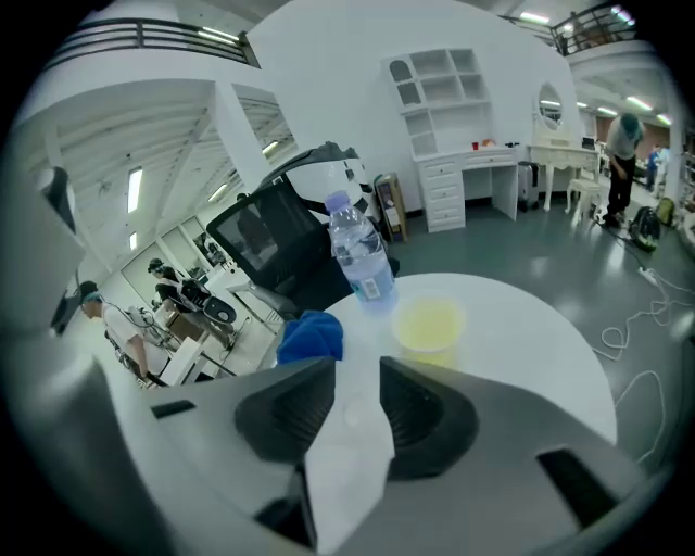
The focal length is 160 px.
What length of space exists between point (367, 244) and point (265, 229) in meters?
0.70

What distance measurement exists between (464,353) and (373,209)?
162.1 centimetres

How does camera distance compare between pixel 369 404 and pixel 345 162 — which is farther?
pixel 345 162

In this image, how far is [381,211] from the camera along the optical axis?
1.63m

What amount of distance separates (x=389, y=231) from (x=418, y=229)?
16.03 inches

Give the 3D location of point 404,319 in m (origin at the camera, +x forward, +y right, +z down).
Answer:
(0.161, 0.051, 0.045)

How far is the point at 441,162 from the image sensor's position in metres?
1.16

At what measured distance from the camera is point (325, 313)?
0.28m

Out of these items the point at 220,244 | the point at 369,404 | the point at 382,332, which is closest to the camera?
the point at 369,404

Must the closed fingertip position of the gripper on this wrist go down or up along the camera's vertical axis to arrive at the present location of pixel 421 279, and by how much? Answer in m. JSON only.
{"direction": "up", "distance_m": 0.046}

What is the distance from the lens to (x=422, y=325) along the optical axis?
15.0 centimetres

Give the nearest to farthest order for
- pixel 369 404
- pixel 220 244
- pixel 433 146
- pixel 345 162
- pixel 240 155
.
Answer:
1. pixel 369 404
2. pixel 220 244
3. pixel 345 162
4. pixel 240 155
5. pixel 433 146

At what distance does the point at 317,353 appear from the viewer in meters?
0.21

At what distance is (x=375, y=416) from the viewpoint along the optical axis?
15.2 cm

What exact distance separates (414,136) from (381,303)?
1.93 m

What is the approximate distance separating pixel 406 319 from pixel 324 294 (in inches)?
23.66

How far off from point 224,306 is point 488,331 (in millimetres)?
2391

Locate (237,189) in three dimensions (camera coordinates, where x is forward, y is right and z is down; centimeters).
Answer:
(419.7, -374.6, -276.5)

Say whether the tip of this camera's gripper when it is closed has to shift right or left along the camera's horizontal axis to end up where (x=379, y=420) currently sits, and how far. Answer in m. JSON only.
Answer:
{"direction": "right", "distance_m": 0.035}

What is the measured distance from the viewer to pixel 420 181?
1368 mm

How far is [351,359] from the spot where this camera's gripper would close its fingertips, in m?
0.13

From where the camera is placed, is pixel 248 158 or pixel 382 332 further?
pixel 248 158

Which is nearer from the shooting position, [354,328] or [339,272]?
[354,328]

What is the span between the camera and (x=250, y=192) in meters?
1.35

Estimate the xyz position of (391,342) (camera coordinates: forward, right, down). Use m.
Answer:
(0.219, 0.052, 0.094)

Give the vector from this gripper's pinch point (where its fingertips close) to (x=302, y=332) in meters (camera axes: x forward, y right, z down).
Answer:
(0.123, -0.071, 0.032)

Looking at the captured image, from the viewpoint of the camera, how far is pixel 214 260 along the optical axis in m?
4.44
